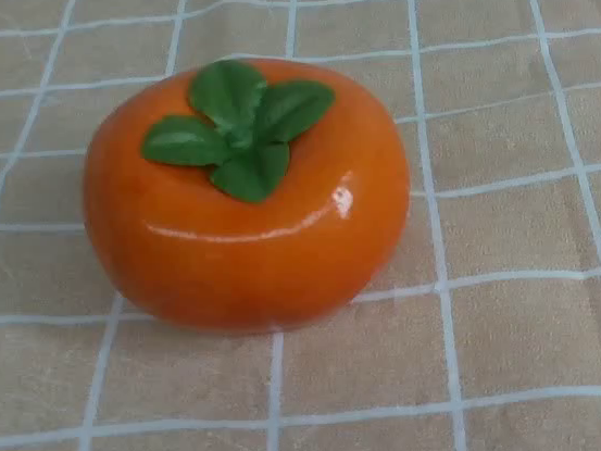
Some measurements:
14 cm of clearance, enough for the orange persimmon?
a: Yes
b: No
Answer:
a
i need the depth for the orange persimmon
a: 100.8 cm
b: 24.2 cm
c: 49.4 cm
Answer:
b
